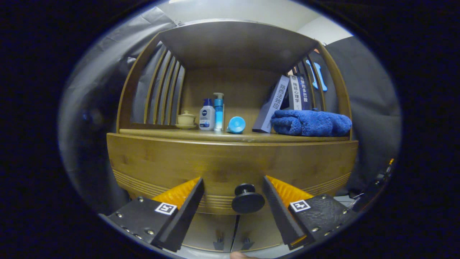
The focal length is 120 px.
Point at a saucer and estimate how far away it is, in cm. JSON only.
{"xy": [182, 126], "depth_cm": 41.9}
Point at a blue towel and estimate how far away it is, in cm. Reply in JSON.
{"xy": [312, 123], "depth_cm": 17.6}
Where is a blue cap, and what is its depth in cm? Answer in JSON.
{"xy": [237, 123], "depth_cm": 21.5}
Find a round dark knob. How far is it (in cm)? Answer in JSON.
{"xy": [248, 202], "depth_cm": 11.5}
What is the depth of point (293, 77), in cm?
35.6
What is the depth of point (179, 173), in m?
0.147
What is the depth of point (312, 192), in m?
0.159
